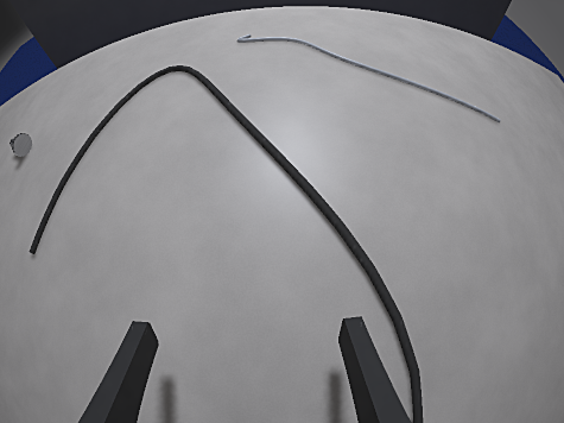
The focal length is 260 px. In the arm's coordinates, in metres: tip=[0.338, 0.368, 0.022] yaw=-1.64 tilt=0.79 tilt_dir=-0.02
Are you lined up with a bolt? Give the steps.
Bolt: at (21, 144)
Where the gripper would land, going straight down: (252, 329)
Error right in the image ≈ -0.230 m
Error up in the image ≈ 0.149 m
Image right, in the arm's axes = (cos(yaw), sin(yaw)) = (cos(-1.64), sin(-1.64)) = (-0.069, -0.998)
Image up, in the arm's axes = (-sin(yaw), cos(yaw)) = (0.998, -0.069)
Move = error right × image right + error up × image up = -0.230 × (-0.069, -0.998) + 0.149 × (0.998, -0.069) = (0.165, 0.219) m
New position = tip + move = (0.338, 0.368) + (0.165, 0.219) = (0.503, 0.587) m
Length of the move = √(0.165² + 0.219²) = 0.274 m
Lined up (within 0.02 m)? 0.274 ≥ 0.02, so no
